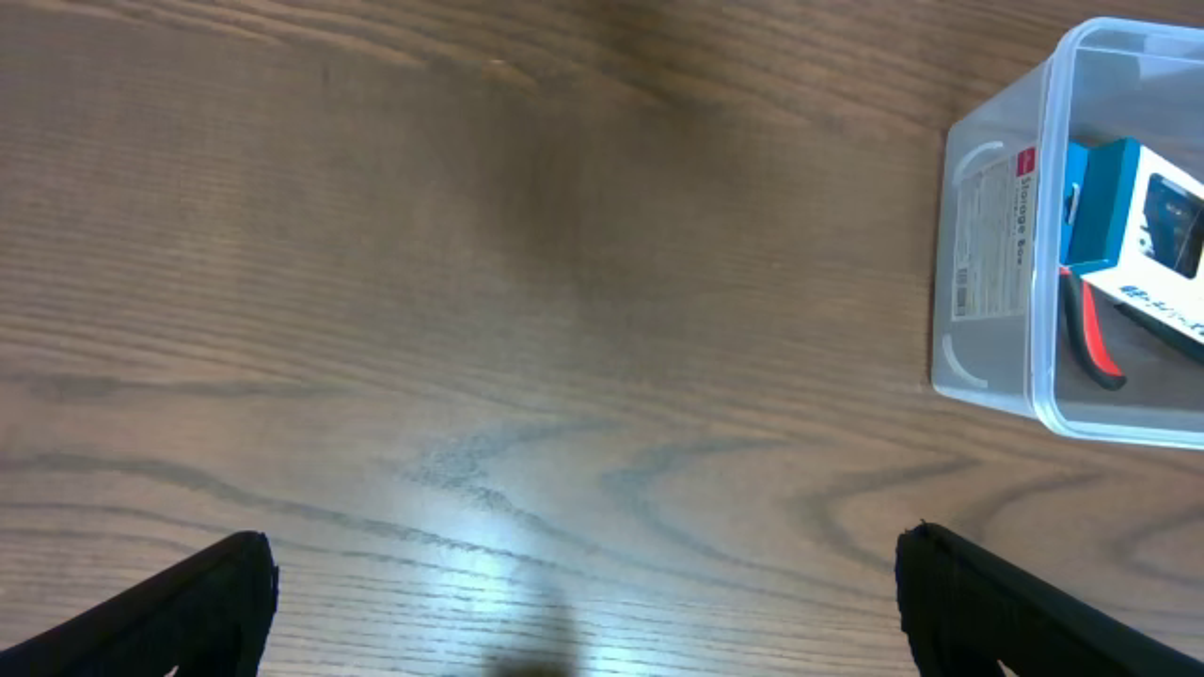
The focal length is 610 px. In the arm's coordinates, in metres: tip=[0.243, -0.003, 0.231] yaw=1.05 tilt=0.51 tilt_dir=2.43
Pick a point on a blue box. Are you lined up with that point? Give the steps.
Blue box: at (1152, 219)
Spot straight below the gripper: (556, 419)
Error right in the picture ≈ 0.311 m
Error up in the picture ≈ 0.111 m
Picture right, in the arm's axes = (cos(yaw), sin(yaw)) = (cos(1.05), sin(1.05)) = (0.498, 0.867)
Picture up, in the arm's axes = (-sin(yaw), cos(yaw)) = (-0.867, 0.498)
Move = error right × picture right + error up × picture up = 0.311 × (0.498, 0.867) + 0.111 × (-0.867, 0.498) = (0.059, 0.325) m
Goal = tip + move = (0.243, -0.003) + (0.059, 0.325) = (0.302, 0.322) m
Length of the move = √(0.059² + 0.325²) = 0.330 m
Lined up (within 0.02 m)? 0.330 ≥ 0.02, so no
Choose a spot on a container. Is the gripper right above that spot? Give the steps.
Container: at (990, 247)
Spot straight below the gripper: (556, 419)
Error right in the picture ≈ 0.216 m
Error up in the picture ≈ 0.093 m
Picture right, in the arm's axes = (cos(yaw), sin(yaw)) = (cos(1.05), sin(1.05)) = (0.498, 0.867)
Picture up, in the arm's axes = (-sin(yaw), cos(yaw)) = (-0.867, 0.498)
Move = error right × picture right + error up × picture up = 0.216 × (0.498, 0.867) + 0.093 × (-0.867, 0.498) = (0.027, 0.234) m
Goal = tip + move = (0.243, -0.003) + (0.027, 0.234) = (0.270, 0.231) m
Length of the move = √(0.027² + 0.234²) = 0.236 m
Lined up (within 0.02 m)? 0.236 ≥ 0.02, so no
